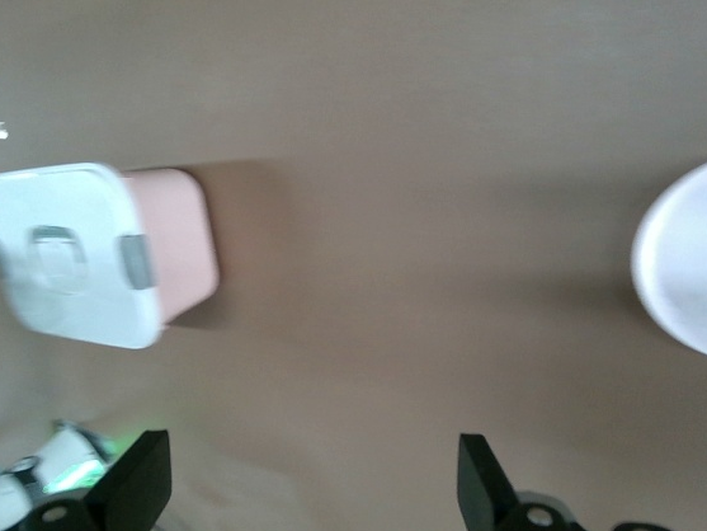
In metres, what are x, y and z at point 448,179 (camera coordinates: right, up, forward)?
(0.101, 0.091, 0.522)

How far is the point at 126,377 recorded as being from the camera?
36.75 inches

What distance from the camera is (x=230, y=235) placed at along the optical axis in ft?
2.283

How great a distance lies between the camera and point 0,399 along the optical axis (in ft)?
4.095

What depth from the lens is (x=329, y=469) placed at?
0.732 metres

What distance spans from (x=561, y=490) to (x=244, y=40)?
2.132ft

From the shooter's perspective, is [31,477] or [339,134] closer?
[339,134]

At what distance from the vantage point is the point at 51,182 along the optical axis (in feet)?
2.004

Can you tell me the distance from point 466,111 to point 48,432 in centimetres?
121.3

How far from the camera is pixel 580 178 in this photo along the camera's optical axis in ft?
1.512

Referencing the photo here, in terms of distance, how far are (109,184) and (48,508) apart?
0.523 m

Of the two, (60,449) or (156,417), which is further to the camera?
(60,449)

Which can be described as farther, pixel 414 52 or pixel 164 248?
pixel 164 248

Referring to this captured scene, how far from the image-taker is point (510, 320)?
20.95 inches

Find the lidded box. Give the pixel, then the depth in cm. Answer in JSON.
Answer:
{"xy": [75, 253], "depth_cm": 63.2}

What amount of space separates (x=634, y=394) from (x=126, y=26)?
0.782m

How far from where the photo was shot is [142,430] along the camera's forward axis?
957 mm

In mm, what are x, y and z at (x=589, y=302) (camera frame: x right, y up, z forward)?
(235, -37, 488)
